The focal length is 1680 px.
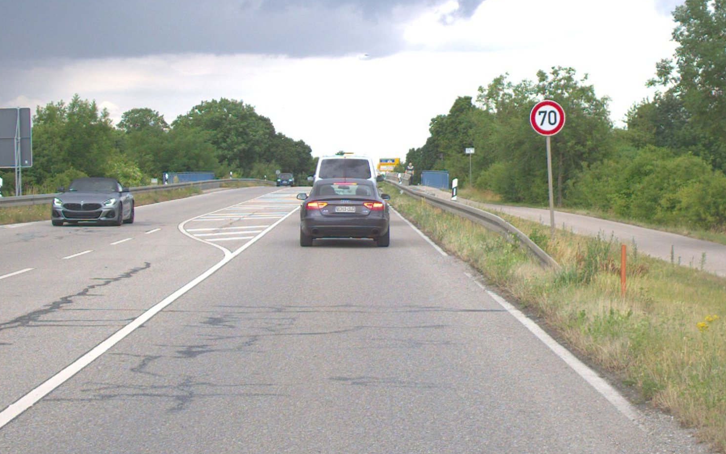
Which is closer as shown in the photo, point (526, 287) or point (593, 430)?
point (593, 430)

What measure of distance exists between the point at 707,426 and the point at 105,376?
474 cm

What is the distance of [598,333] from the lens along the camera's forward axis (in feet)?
47.1

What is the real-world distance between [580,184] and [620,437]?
204 feet

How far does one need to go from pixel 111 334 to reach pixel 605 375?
5029 mm

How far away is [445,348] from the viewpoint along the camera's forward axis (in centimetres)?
1454

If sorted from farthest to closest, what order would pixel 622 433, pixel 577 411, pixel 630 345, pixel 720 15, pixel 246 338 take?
1. pixel 720 15
2. pixel 246 338
3. pixel 630 345
4. pixel 577 411
5. pixel 622 433

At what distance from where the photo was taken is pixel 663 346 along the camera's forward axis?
494 inches

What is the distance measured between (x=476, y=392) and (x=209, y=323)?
17.4ft

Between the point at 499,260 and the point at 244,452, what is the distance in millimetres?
17014

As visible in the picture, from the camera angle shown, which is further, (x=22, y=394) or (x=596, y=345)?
(x=596, y=345)

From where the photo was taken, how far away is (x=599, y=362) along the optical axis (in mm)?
13506

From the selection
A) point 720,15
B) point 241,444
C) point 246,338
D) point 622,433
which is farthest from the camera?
point 720,15

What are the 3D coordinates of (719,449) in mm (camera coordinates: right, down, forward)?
(1944, 1205, 9194)

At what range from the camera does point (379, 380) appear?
1233 centimetres

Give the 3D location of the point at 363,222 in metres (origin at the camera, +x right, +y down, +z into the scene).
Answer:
(0.01, -0.10, 33.17)

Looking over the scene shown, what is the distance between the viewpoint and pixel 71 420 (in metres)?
10.3

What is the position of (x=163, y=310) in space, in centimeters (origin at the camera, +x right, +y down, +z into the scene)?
(-213, 88, 1790)

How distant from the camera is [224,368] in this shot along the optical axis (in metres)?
13.0

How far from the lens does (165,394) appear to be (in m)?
11.5

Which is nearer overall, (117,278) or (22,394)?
(22,394)

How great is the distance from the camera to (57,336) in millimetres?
15324

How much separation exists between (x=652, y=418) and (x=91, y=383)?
4051 millimetres
